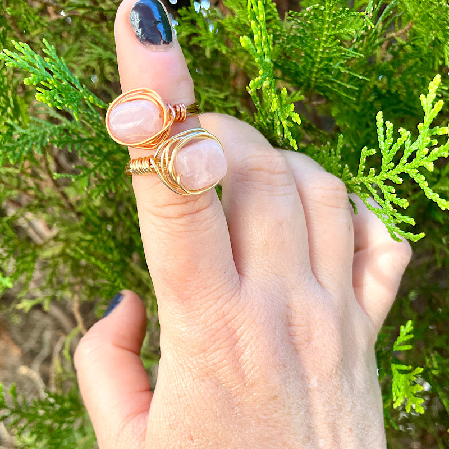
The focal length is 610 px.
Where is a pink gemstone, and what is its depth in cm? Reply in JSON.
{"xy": [135, 120], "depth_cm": 15.8}
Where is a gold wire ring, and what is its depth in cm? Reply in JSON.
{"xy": [167, 161], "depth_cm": 16.1}
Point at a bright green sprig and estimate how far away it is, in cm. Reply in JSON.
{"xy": [406, 375], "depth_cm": 19.9}
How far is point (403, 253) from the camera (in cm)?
21.8
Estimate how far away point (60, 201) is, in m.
0.269
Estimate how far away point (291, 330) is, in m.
0.192
